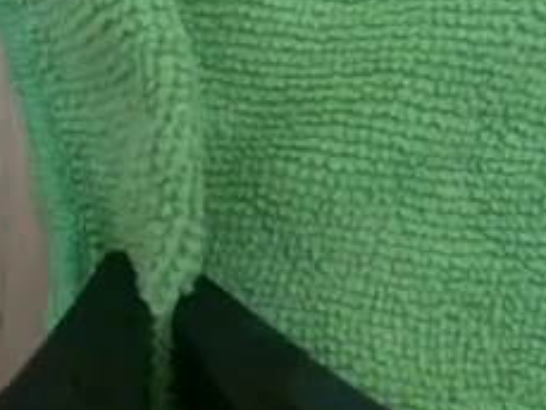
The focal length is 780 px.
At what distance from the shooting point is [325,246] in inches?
4.64

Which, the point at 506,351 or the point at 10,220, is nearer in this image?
the point at 10,220

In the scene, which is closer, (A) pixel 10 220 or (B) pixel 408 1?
(A) pixel 10 220

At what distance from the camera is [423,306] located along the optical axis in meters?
0.121

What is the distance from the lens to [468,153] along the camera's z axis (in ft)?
0.406

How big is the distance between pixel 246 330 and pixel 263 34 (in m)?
0.051

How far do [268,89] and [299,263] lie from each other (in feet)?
0.084

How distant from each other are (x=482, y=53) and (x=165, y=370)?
6.9 cm

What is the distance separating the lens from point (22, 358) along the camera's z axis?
101 mm

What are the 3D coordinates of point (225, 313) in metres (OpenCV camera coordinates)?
(-0.005, 0.012, 0.086)

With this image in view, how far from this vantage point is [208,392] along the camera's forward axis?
7.5 centimetres

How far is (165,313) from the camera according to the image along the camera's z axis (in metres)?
0.089

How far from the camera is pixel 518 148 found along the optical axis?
0.126 meters

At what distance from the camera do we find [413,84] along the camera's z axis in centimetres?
12.1

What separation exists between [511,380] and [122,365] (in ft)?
0.237

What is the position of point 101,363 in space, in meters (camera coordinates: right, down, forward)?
(-0.016, 0.015, 0.070)

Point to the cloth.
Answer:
[156,311]

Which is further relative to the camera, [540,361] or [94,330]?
[540,361]
